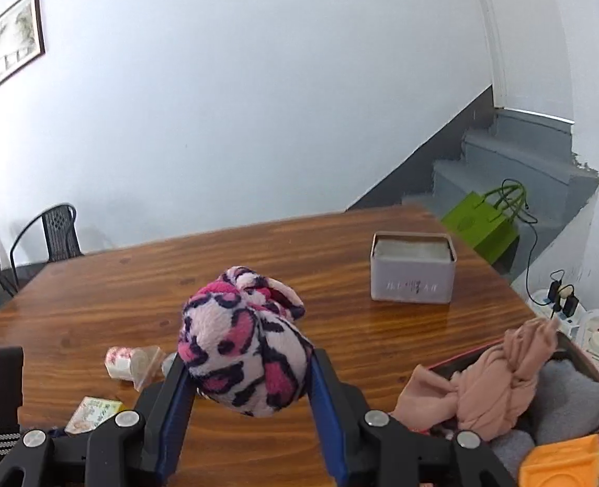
Query: what depth is the pink sock ball at (244, 337) at
Measure in mm.
Result: ~99mm
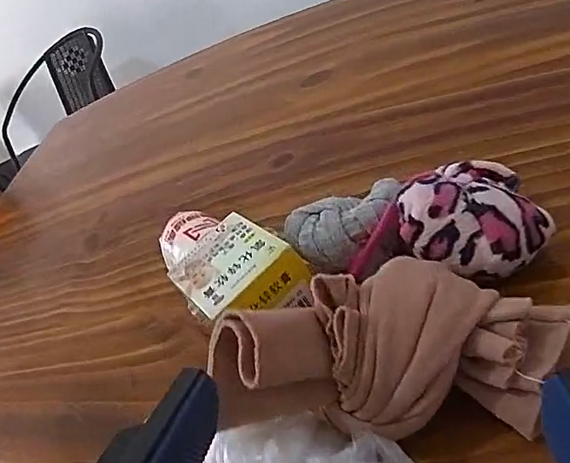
Query: what depth is pixel (104, 250) at
Measure in mm.
Result: ~388mm
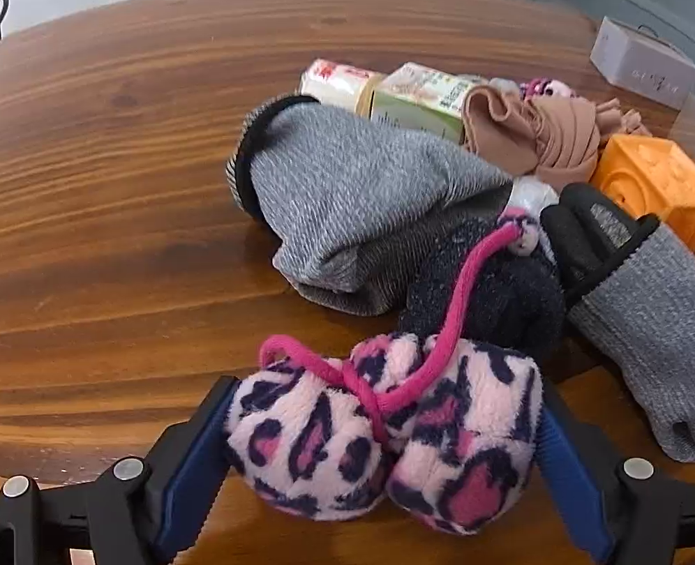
Query: what depth is pixel (522, 149) at
Measure in mm.
Result: ~174mm
